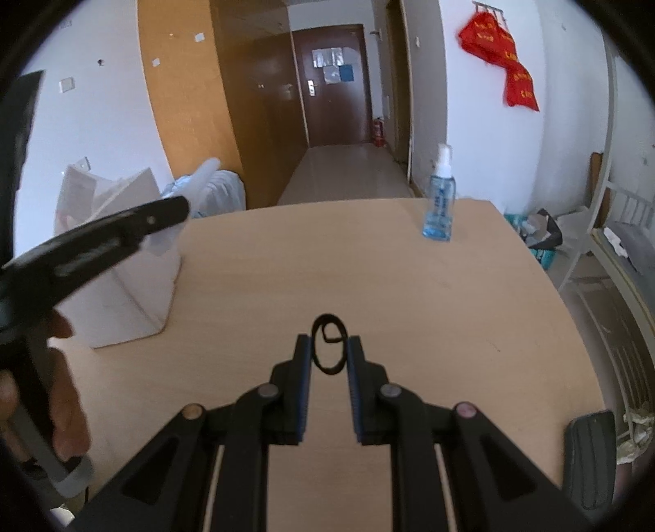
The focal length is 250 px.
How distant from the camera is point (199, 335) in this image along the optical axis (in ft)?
0.799

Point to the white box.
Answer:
(123,287)

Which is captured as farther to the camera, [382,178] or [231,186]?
[382,178]

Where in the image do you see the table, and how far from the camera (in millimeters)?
(409, 287), 262 millimeters

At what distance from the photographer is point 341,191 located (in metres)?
2.217

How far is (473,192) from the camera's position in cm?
134.1

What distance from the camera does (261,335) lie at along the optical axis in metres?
0.237

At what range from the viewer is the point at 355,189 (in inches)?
87.77

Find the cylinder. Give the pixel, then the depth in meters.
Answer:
(204, 175), 0.175 meters

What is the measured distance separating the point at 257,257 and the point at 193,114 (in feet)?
5.037

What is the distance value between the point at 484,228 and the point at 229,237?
40.5cm

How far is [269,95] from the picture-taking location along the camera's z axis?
1.852 metres

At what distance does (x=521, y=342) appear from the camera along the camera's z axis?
0.187m

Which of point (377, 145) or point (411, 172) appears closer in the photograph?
point (411, 172)

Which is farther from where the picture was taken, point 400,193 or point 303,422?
point 400,193

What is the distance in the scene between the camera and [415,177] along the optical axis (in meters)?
1.952

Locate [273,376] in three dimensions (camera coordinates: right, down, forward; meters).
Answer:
(-0.021, 0.038, 0.089)

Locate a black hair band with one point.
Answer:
(328,348)

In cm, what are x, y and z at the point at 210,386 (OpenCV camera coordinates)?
(-10.9, 10.1, 19.9)

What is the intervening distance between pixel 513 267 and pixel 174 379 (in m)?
0.417

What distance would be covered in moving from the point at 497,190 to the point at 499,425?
5.432 feet
